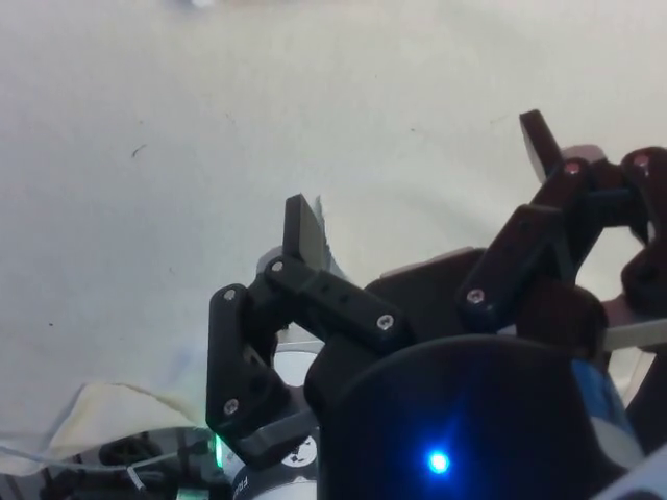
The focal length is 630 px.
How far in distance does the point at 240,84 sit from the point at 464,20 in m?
0.177

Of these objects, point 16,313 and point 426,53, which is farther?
point 16,313

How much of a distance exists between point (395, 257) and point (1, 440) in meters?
0.480

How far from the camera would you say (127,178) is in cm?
52.4

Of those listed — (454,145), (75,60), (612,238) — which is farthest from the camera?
(612,238)

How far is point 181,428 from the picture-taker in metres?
0.699

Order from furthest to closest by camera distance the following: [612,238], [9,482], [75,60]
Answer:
[9,482]
[612,238]
[75,60]

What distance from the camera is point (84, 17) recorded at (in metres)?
0.442

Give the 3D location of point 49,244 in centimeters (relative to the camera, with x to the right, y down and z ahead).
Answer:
(-24.8, -1.5, 55.3)

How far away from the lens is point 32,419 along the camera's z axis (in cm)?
69.1

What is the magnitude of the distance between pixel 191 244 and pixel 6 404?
289 mm

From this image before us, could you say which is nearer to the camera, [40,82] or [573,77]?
[40,82]

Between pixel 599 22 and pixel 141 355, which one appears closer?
pixel 599 22

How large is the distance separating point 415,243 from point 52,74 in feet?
1.114

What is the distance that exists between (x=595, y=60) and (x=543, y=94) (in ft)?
0.153

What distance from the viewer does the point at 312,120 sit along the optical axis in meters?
0.516

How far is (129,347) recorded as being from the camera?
643mm

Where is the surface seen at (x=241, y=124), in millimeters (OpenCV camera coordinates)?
(-76, -110, 508)

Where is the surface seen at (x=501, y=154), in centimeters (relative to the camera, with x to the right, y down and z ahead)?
(14.7, -9.4, 56.3)

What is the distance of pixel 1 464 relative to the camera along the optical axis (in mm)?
727

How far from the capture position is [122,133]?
49.9 cm

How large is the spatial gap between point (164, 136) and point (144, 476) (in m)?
0.454

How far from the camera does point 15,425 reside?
0.693 meters
